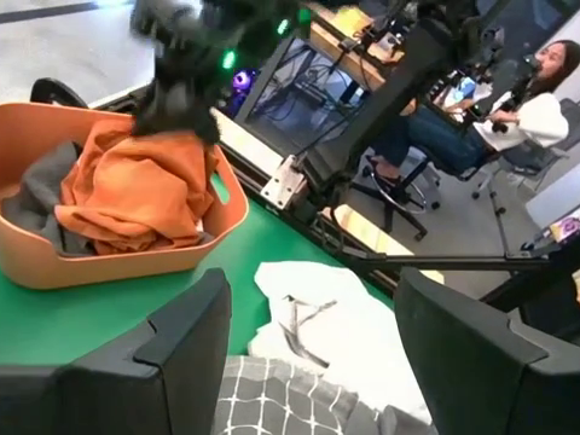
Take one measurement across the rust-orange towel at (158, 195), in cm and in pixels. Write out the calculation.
Physical span ≈ 17.3 cm
Edges: (63, 180), (211, 204)
Span in the image = √((211 − 63)² + (204 − 180)²) = 150 px
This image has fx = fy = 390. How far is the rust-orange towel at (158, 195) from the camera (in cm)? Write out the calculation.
Depth = focal length × physical span / span in the image = 390 × 17.3 / 150 = 45.0 cm
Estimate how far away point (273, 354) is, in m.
0.47
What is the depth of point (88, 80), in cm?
205.2
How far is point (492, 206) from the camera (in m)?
3.88
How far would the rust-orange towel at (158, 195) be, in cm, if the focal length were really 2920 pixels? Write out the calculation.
Depth = focal length × physical span / span in the image = 2920 × 17.3 / 150 = 336.8 cm
